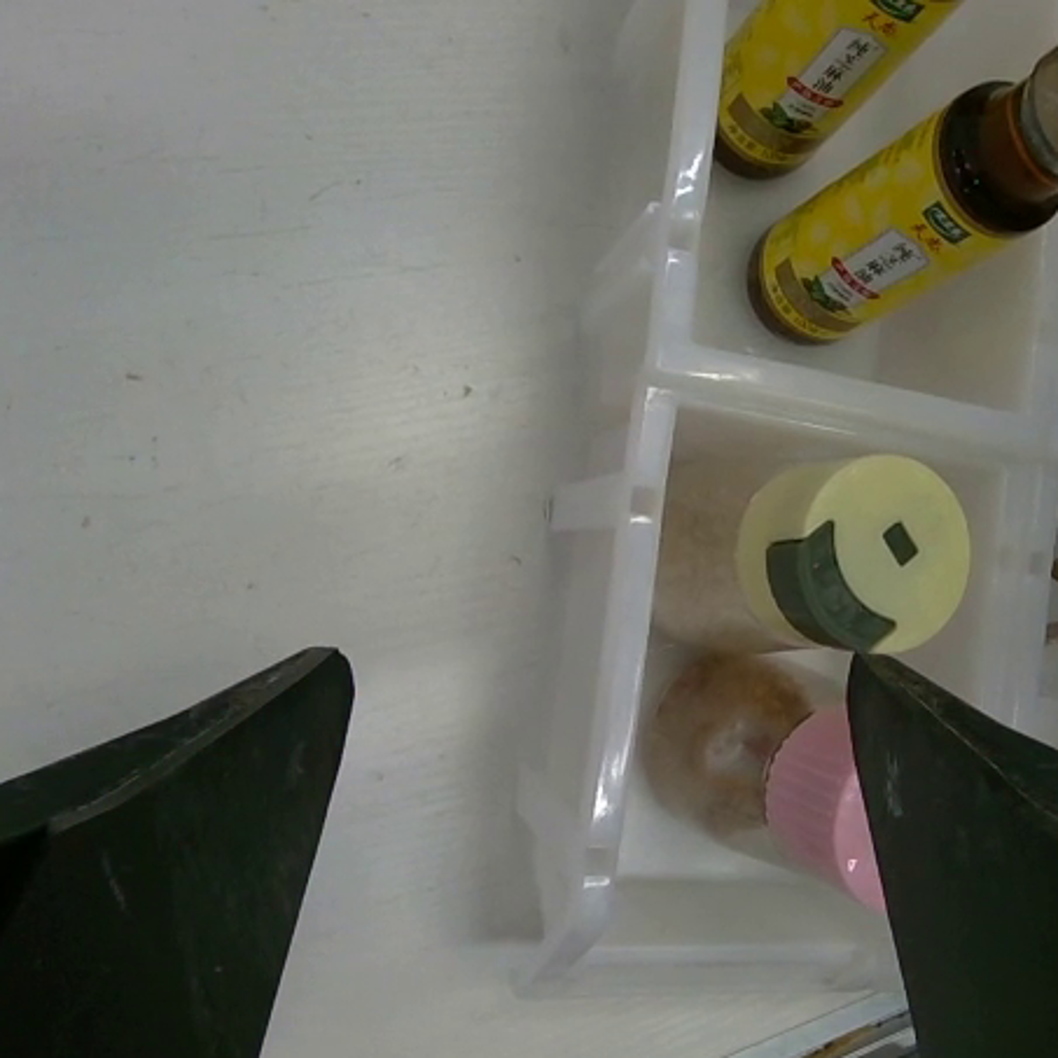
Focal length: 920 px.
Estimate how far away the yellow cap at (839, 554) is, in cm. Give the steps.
Real size ≈ 5.5 cm
Edge pixels: (739, 554), (970, 554)
Apparent size = 970 - 739 = 231 px
Distance from the camera = focal length * real size / apparent size = 920 * 5.5 / 231 = 21.9 cm
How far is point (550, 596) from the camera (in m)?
0.299
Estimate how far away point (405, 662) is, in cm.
28.5
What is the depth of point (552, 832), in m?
0.256
